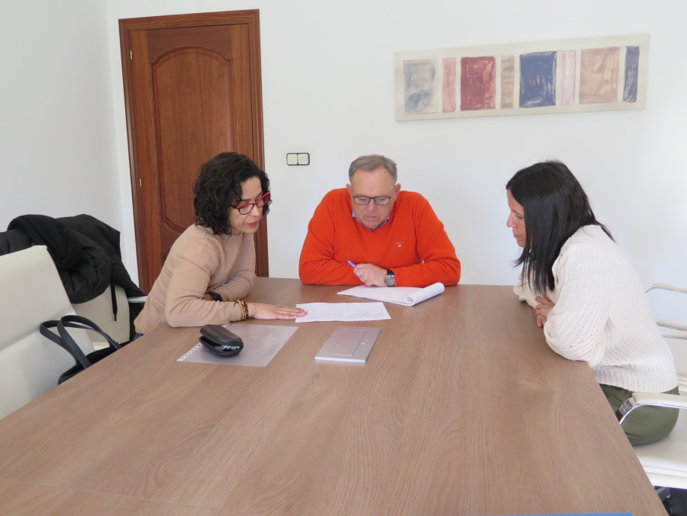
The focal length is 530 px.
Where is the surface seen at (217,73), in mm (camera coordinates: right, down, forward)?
(-882, -1284, 3686)

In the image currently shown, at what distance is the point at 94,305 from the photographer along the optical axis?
6.84 ft

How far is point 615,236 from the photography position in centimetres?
338

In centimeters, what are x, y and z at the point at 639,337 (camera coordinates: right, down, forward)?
(77, 21, 137)

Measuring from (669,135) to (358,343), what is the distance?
9.33 feet

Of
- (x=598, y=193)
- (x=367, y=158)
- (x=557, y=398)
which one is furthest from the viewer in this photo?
(x=598, y=193)

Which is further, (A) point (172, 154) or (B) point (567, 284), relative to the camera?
(A) point (172, 154)

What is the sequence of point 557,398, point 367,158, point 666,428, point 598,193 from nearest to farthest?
1. point 557,398
2. point 666,428
3. point 367,158
4. point 598,193

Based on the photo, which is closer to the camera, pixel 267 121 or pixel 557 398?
pixel 557 398

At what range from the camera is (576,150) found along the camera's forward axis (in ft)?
10.9

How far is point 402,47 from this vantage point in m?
3.42

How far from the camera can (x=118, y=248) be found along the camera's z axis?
238cm

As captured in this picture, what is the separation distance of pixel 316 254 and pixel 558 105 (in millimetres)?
2006

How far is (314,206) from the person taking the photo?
3.69 metres

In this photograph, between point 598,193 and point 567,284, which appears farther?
point 598,193

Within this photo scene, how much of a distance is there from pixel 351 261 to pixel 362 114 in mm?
1536

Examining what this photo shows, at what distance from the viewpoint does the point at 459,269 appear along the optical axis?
2.15 meters

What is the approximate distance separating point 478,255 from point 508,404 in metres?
2.64

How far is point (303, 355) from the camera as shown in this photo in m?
1.30

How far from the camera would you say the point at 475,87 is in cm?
335

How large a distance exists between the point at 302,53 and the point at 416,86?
803mm

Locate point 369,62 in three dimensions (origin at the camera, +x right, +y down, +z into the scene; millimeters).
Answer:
(168, -1287, 3477)

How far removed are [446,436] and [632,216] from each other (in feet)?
9.78
